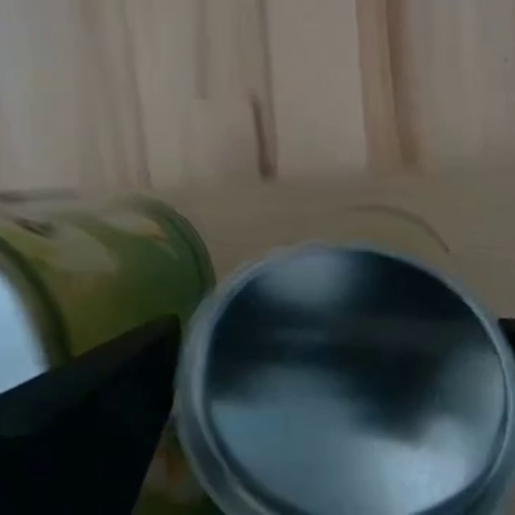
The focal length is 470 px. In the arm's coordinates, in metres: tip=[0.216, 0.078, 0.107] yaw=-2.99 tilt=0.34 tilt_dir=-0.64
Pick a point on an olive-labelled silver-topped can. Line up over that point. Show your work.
Olive-labelled silver-topped can: at (352, 401)
Spot straight below the gripper: (349, 342)
Error right in the image ≈ 0.004 m
Error up in the image ≈ -0.004 m
Image right, in the arm's axes = (cos(yaw), sin(yaw)) = (cos(-2.99), sin(-2.99)) = (-0.989, -0.151)
Image up, in the arm's axes = (-sin(yaw), cos(yaw)) = (0.151, -0.989)
Move = error right × image right + error up × image up = 0.004 × (-0.989, -0.151) + (-0.004) × (0.151, -0.989) = (-0.005, 0.003) m
Target = tip + move = (0.216, 0.078) + (-0.005, 0.003) = (0.211, 0.081) m
Length of the move = √((-0.005)² + 0.003²) = 0.006 m
Lined up to begin with (within 0.02 m)? 0.006 < 0.02, so yes
